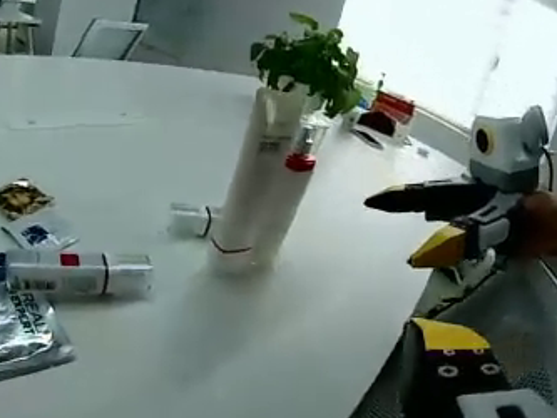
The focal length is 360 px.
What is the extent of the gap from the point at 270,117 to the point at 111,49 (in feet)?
4.286

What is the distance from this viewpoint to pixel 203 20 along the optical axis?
294.6 cm

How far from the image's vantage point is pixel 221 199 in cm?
49.2

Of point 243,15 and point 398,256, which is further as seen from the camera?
point 243,15

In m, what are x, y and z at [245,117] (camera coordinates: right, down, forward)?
(-0.087, -0.246, 0.936)

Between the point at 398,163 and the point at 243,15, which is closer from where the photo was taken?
the point at 398,163

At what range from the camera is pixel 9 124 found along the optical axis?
17.06 inches

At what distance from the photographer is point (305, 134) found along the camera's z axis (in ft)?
1.100

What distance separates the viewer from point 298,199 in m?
0.366

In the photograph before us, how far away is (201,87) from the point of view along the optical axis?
1102 millimetres

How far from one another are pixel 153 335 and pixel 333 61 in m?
1.001

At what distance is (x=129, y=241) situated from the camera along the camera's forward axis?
340 mm

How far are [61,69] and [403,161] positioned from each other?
1.152 meters

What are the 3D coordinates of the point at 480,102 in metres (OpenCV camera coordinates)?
(1.457, -0.657, 2.098)

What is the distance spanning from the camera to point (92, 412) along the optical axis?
179mm

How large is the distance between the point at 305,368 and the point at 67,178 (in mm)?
353

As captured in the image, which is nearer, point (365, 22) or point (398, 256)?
point (398, 256)

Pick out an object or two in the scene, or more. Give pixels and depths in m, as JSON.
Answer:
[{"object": "tall white tube", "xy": [246, 189], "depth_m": 0.306}, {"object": "white bottle", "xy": [79, 275], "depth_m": 0.241}, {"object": "red collar", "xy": [300, 163], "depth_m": 0.336}, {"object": "potted plant", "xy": [308, 64], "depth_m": 1.009}, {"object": "small jar", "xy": [188, 219], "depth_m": 0.383}]
